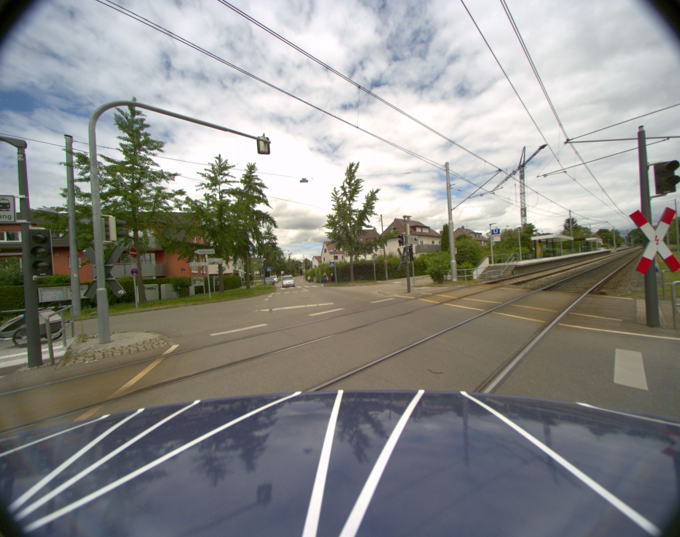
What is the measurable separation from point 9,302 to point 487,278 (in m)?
31.9

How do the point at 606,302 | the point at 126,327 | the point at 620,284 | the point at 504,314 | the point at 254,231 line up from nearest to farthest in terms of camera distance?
the point at 504,314
the point at 606,302
the point at 126,327
the point at 620,284
the point at 254,231

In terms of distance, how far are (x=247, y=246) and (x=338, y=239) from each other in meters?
10.5

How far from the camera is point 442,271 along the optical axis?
51.9 ft

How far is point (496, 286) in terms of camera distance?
15230 millimetres

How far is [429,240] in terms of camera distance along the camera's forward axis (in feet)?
153

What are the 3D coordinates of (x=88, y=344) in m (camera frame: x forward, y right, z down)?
(6.19, -6.55, 1.91)

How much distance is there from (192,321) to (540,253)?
40.2 m

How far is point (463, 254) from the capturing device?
21.8 m

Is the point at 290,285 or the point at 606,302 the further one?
the point at 290,285

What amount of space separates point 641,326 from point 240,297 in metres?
19.0

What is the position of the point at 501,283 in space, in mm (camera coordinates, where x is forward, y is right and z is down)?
(16353, 11001, 846)

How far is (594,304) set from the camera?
7814mm

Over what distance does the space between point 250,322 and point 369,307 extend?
4484 millimetres

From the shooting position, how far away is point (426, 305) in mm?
9385

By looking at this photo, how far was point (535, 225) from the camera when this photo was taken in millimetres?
32527

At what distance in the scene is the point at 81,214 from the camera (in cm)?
1300

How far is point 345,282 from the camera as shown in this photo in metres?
28.3

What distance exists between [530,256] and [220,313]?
3655cm

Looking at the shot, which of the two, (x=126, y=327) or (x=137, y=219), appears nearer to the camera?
(x=126, y=327)

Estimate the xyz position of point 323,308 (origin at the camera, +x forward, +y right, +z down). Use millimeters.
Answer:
(9977, -752, 1572)

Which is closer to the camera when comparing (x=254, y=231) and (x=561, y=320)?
(x=561, y=320)

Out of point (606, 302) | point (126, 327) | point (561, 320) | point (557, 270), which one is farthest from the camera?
point (557, 270)
